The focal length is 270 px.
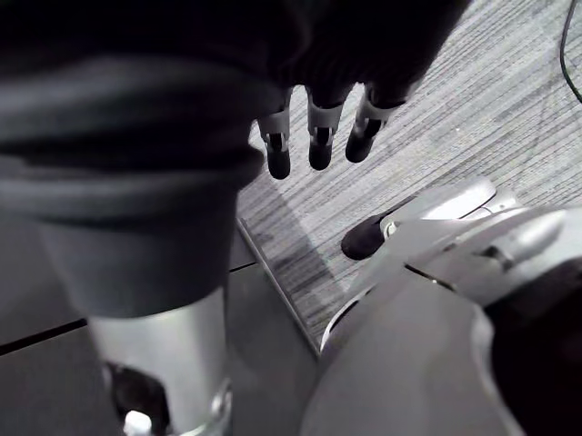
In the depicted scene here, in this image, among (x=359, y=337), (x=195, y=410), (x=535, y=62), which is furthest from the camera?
(x=535, y=62)

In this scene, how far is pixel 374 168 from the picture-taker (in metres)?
0.565

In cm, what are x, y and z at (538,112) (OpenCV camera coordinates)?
(43.2, -19.6, 45.4)

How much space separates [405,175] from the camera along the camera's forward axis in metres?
0.542

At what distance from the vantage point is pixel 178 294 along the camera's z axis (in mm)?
57

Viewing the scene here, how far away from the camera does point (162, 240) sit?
0.142 ft

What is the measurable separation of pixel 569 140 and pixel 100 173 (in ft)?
2.152

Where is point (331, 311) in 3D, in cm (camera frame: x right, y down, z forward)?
(10.8, 18.9, 61.8)

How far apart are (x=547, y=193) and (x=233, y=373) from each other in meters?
0.571

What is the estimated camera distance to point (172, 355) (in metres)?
0.066

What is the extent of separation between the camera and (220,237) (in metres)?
0.065

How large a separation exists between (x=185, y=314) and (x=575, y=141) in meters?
0.649

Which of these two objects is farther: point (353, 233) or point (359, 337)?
point (353, 233)

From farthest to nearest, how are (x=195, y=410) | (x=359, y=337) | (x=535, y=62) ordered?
(x=535, y=62), (x=359, y=337), (x=195, y=410)

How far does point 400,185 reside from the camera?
54.6cm

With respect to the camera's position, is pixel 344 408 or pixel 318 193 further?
pixel 318 193

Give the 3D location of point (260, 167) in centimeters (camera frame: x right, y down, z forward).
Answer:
(-0.6, -1.6, 7.1)

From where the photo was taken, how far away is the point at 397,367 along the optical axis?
0.310 feet

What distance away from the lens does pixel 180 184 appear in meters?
0.039

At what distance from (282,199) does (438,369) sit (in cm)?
58.0

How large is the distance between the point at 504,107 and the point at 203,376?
62.4 cm

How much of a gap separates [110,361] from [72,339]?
0.421 ft
